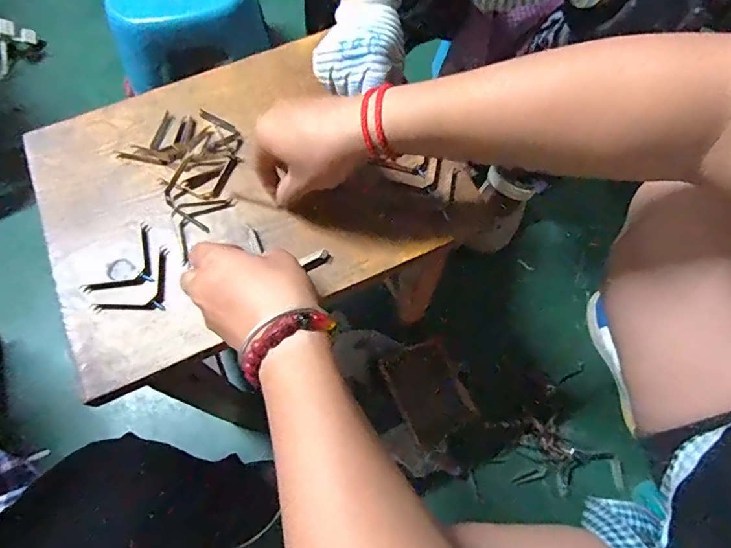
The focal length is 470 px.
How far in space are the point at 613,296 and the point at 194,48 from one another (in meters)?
0.860

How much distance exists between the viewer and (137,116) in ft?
1.594

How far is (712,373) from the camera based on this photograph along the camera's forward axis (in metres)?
0.409

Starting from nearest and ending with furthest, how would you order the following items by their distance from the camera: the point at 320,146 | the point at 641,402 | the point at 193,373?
the point at 320,146, the point at 641,402, the point at 193,373

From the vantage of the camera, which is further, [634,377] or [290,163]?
[634,377]

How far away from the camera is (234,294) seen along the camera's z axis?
1.072ft

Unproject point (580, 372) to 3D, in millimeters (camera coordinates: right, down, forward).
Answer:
(362, 165, 802)

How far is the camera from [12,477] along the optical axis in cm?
56.7

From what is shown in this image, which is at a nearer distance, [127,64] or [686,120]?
[686,120]

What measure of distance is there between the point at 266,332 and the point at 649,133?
27.0 centimetres

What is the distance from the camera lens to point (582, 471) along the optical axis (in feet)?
2.362

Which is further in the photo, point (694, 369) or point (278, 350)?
point (694, 369)

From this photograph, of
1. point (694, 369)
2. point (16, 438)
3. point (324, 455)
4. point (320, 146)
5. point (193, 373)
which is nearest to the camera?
point (324, 455)

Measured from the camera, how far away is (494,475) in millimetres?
725

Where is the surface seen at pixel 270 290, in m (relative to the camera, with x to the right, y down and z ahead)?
(-0.065, 0.011, 0.323)

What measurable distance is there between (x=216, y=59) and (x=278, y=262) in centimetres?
75.8

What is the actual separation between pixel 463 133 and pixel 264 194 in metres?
0.205

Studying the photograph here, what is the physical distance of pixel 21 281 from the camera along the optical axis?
864mm

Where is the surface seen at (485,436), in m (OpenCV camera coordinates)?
(0.187, 0.254, 0.745)

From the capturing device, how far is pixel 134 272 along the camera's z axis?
41.8cm

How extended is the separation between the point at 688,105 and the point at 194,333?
0.387m

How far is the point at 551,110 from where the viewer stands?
0.997ft

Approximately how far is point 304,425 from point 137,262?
0.248 meters
